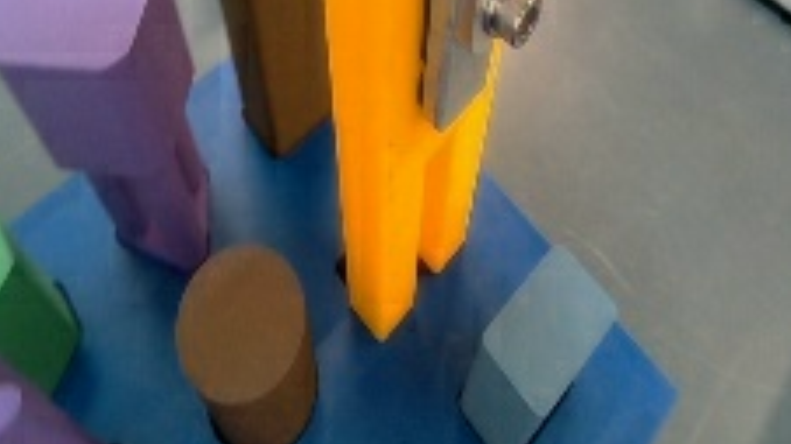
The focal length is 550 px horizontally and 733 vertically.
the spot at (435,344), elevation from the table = 2 in
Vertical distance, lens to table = 10 in
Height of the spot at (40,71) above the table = 6 in
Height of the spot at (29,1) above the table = 6 in
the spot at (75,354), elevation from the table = 2 in
